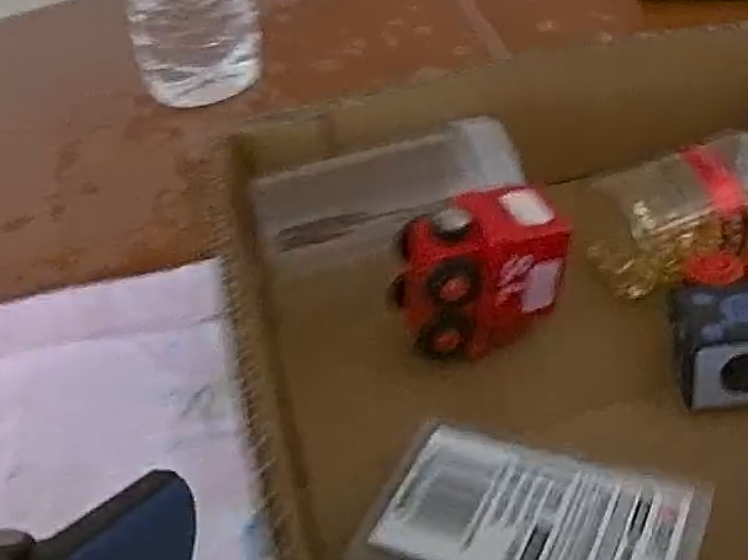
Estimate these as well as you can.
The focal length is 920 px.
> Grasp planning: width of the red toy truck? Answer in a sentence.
The width across the red toy truck works out to 59 millimetres.
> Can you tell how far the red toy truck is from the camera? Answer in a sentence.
The camera sees the red toy truck at a depth of 279 millimetres.
